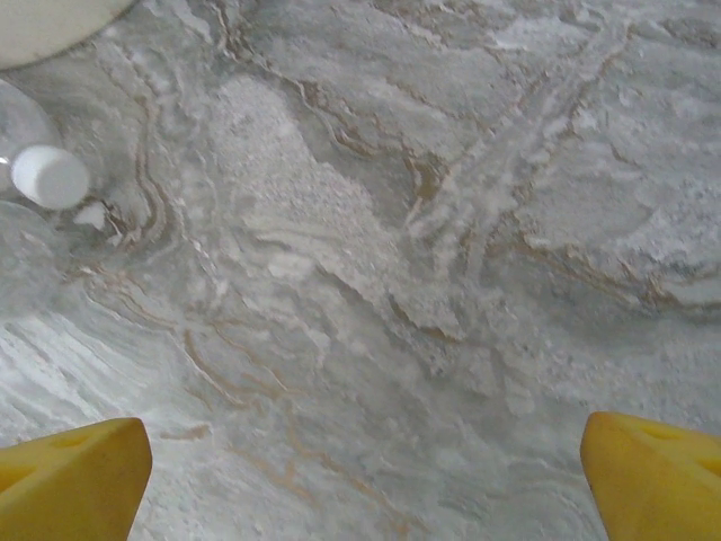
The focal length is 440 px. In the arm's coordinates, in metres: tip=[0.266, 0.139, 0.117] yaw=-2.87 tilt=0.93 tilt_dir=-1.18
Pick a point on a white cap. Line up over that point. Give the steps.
White cap: at (51, 177)
Spot straight below the gripper: (405, 465)
Gap right in the picture ≈ -0.170 m
Gap up in the picture ≈ 0.139 m
Picture right, in the arm's axes = (cos(yaw), sin(yaw)) = (cos(-2.87), sin(-2.87)) = (-0.963, -0.268)
Picture up, in the arm's axes = (-sin(yaw), cos(yaw)) = (0.268, -0.963)
Move = gap right · picture right + gap up · picture up = -0.170 · (-0.963, -0.268) + 0.139 · (0.268, -0.963) = (0.201, -0.088) m
Target = tip + move = (0.266, 0.139) + (0.201, -0.088) = (0.467, 0.051) m
Length of the move = √(0.201² + (-0.088)²) = 0.219 m
Lined up before the move (within 0.02 m)? 0.219 ≥ 0.02, so no
